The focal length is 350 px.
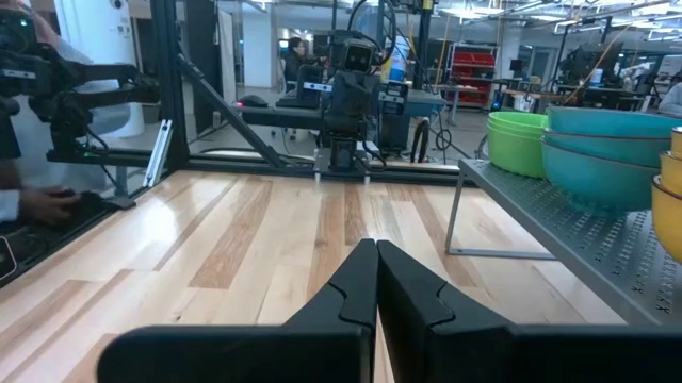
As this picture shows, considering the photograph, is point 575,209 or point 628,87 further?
point 628,87

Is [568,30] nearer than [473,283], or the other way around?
[473,283]

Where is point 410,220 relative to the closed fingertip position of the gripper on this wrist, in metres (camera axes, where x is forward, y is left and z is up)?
(0.477, -0.104, -0.026)

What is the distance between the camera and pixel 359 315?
0.06 m

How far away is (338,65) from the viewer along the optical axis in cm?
60.3

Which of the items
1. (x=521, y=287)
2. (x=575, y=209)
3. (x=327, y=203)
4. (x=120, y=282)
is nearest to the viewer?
(x=575, y=209)

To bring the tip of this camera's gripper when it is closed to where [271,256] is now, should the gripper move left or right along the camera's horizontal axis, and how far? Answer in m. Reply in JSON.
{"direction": "left", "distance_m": 0.104}

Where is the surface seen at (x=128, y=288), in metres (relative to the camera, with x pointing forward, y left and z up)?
(0.372, 0.233, -0.103)

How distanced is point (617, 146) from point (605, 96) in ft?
12.77

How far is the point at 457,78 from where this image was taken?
3.77 metres

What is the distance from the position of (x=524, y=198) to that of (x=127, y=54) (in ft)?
12.04

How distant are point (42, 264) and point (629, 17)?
4898 mm

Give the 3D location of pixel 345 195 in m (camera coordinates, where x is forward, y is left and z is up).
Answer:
(0.679, -0.006, -0.002)

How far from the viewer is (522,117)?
45.2 cm

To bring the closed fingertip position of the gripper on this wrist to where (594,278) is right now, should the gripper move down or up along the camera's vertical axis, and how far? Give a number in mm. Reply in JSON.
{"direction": "down", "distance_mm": 33}

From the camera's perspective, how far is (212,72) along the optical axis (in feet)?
11.12

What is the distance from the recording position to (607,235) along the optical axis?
25.9 centimetres

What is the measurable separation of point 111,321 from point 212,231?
19.4 cm

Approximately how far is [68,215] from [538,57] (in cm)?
438.0

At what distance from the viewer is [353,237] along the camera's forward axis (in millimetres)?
516

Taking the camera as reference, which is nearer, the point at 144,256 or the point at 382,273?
the point at 382,273

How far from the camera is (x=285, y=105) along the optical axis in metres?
1.23

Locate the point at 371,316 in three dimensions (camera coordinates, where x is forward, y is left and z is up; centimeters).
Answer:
(6.2, -0.5, -2.2)

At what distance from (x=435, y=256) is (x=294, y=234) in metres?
0.20

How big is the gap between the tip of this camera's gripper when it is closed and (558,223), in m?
0.23

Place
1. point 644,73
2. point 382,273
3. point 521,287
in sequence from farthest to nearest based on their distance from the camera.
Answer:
point 644,73 → point 521,287 → point 382,273

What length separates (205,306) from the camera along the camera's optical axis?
354mm
